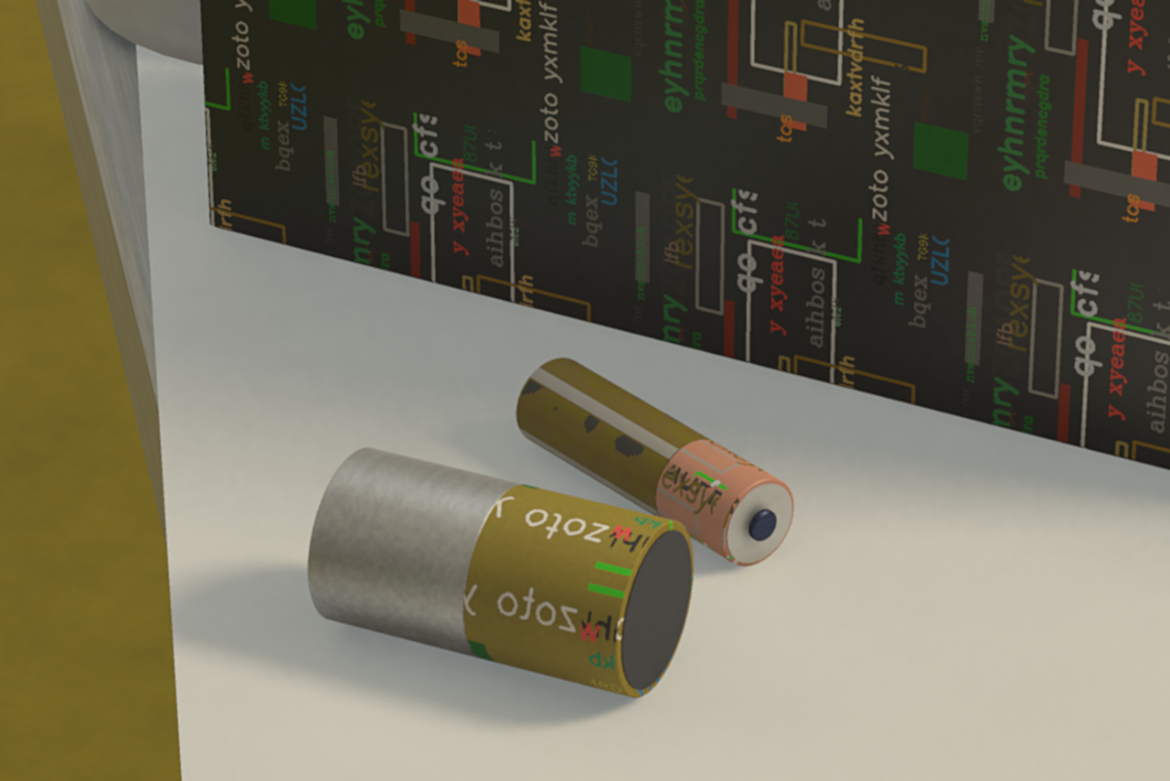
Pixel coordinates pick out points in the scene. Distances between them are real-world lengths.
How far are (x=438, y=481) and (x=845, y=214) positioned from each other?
97 millimetres

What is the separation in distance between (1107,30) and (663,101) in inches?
3.15

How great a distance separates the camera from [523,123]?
0.78 meters

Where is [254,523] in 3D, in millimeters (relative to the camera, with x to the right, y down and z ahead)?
(-50, 20, 736)

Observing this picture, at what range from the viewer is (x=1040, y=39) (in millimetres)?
727

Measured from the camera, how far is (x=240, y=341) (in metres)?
0.79

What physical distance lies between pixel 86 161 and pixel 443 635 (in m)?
0.21

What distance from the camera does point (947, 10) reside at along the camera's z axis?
0.73 meters

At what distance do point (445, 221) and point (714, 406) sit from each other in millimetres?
61

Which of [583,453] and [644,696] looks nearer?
[644,696]

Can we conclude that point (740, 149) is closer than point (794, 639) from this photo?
No

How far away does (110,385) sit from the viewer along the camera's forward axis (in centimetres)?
221.3

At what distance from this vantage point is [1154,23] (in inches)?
28.20

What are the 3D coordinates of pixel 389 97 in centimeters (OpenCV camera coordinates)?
(-3.2, -4.8, 79.3)

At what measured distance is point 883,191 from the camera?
2.470 feet

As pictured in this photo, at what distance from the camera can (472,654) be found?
2.280 ft

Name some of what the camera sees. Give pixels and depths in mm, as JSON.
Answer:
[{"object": "battery", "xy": [501, 571], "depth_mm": 684}]
